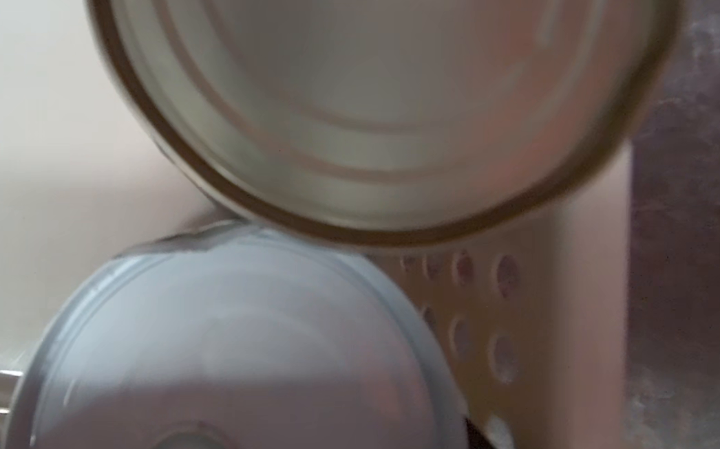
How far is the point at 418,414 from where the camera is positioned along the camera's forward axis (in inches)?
2.86

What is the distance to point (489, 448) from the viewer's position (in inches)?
3.51

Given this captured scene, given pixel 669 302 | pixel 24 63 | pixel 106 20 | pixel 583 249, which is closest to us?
pixel 106 20

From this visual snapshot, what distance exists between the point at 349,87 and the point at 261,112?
0.037 ft

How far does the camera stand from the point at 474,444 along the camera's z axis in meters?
0.090

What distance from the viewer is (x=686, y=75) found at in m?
0.204

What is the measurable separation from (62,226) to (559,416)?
0.139 m

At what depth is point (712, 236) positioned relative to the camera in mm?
205

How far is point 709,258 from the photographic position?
20.4 centimetres

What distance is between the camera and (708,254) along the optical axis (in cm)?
20.4

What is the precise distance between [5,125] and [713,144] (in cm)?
25.4

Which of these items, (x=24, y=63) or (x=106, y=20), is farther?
(x=24, y=63)

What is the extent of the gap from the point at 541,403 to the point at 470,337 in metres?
0.022

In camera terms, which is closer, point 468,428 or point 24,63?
point 468,428

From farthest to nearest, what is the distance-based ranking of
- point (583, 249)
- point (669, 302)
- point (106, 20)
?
point (669, 302)
point (583, 249)
point (106, 20)

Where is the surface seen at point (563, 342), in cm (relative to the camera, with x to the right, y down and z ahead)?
(3.1, 1.7, 8.9)

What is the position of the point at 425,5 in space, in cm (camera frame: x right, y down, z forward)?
(0.8, -2.6, 6.0)

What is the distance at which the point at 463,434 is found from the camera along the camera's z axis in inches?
3.00

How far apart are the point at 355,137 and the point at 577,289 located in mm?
49

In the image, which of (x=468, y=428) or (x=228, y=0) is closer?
(x=228, y=0)

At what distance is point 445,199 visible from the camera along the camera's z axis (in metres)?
0.062

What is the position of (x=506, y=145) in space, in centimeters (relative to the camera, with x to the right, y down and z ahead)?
(1.7, -1.0, 6.4)

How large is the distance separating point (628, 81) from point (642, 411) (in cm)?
16.1
